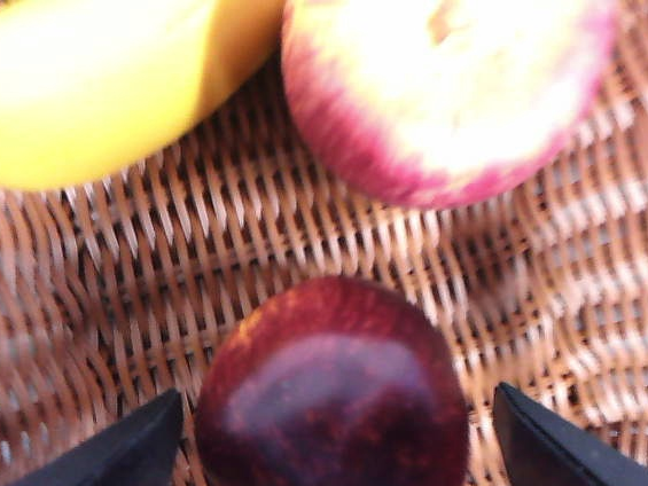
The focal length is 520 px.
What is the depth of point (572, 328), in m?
0.159
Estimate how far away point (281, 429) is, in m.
0.095
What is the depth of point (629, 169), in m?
0.132
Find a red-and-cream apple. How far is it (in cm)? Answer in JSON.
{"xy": [446, 92], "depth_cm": 9.9}
